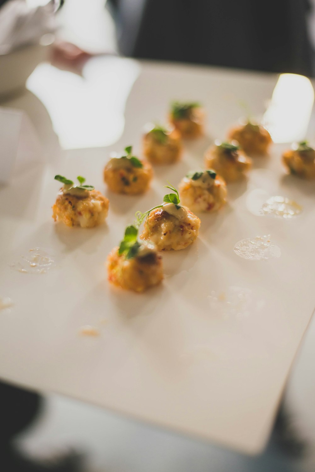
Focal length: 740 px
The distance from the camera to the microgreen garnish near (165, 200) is 48.4 cm.
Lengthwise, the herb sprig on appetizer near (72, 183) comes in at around 2.8 cm.
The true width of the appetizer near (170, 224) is 3.8 cm.
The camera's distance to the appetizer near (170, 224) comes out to 46.8 cm.
